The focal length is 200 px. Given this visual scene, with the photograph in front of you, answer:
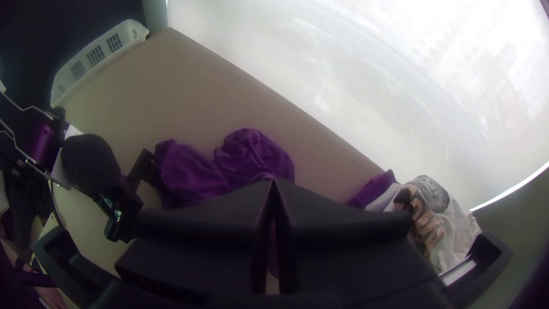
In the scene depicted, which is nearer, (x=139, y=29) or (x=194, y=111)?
(x=194, y=111)

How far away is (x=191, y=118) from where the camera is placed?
480 mm

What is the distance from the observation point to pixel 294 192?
7.1 cm

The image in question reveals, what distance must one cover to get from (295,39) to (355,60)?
228 mm

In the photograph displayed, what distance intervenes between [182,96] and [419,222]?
62.8 cm

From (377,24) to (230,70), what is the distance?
48.1 cm

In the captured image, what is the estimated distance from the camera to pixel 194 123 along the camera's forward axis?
0.473 metres

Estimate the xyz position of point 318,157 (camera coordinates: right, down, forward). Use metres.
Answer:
(0.109, 0.064, 0.480)

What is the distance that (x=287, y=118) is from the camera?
1.724 feet

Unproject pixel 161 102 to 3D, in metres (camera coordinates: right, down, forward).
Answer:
(-0.323, -0.081, 0.490)

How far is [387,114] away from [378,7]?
0.363 meters

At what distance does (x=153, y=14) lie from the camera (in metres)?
1.089

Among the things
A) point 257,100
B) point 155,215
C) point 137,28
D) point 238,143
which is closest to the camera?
point 155,215

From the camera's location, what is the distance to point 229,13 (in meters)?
0.727

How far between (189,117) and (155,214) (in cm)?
49.0

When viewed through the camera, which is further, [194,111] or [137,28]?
[137,28]

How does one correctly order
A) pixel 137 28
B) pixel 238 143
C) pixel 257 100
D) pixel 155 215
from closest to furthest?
pixel 155 215 < pixel 238 143 < pixel 257 100 < pixel 137 28

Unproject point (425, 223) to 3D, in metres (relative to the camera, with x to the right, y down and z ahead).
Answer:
(0.257, 0.158, 0.235)

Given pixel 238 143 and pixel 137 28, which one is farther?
pixel 137 28

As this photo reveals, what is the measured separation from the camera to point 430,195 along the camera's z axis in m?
0.282

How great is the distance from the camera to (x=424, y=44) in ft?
1.350

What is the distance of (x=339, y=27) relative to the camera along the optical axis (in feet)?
1.790

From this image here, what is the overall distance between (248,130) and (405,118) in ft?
1.736
